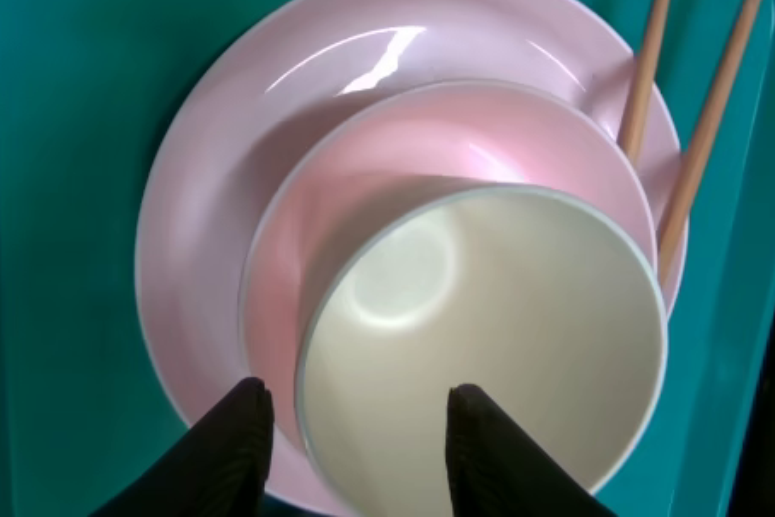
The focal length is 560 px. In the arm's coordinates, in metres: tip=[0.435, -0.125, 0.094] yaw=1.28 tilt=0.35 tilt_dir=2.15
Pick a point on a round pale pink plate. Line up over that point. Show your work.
Round pale pink plate: at (407, 24)
Spot straight below the gripper: (291, 257)
Offset right in the image ≈ 0.034 m
Offset up in the image ≈ 0.075 m
Image right, in the arm's axes = (cos(yaw), sin(yaw)) = (cos(1.28), sin(1.28)) = (0.287, 0.958)
Image up, in the arm's axes = (-sin(yaw), cos(yaw)) = (-0.958, 0.287)
Move = offset right · image right + offset up · image up = 0.034 · (0.287, 0.958) + 0.075 · (-0.958, 0.287) = (-0.062, 0.054) m
Goal = tip + move = (0.435, -0.125) + (-0.062, 0.054) = (0.373, -0.071) m
Distance to move = √((-0.062)² + 0.054²) = 0.082 m
Lined up already (within 0.02 m)? 0.082 ≥ 0.02, so no
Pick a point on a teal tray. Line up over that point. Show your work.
Teal tray: at (77, 2)
Spot straight below the gripper: (291, 257)
Offset right in the image ≈ -0.061 m
Offset up in the image ≈ 0.080 m
Image right, in the arm's axes = (cos(yaw), sin(yaw)) = (cos(1.28), sin(1.28)) = (0.287, 0.958)
Image up, in the arm's axes = (-sin(yaw), cos(yaw)) = (-0.958, 0.287)
Move = offset right · image right + offset up · image up = -0.061 · (0.287, 0.958) + 0.080 · (-0.958, 0.287) = (-0.094, -0.035) m
Goal = tip + move = (0.435, -0.125) + (-0.094, -0.035) = (0.341, -0.160) m
Distance to move = √((-0.094)² + (-0.035)²) = 0.100 m
Lined up already (within 0.02 m)? 0.100 ≥ 0.02, so no
